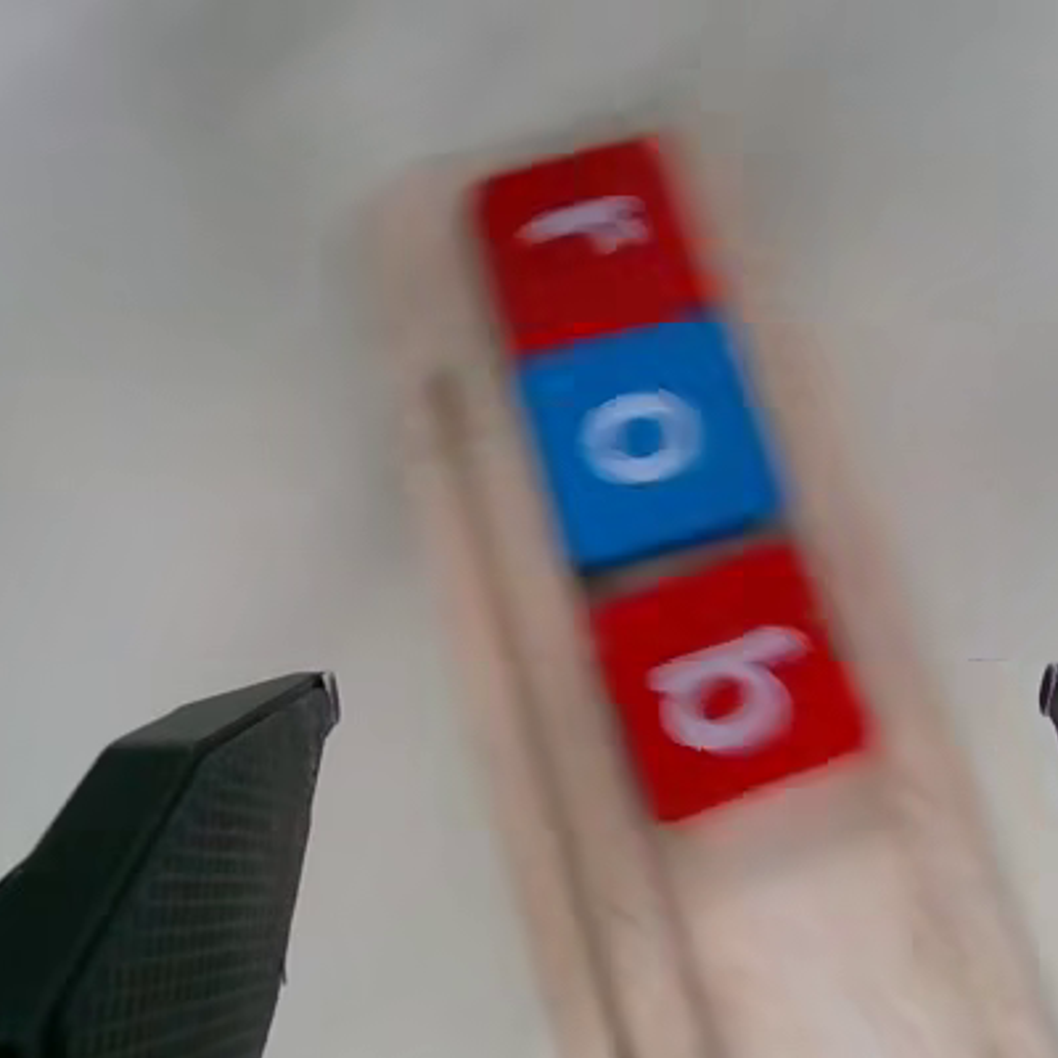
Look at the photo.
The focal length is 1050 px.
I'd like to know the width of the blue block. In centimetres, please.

3.1

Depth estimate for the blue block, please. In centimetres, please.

14.9

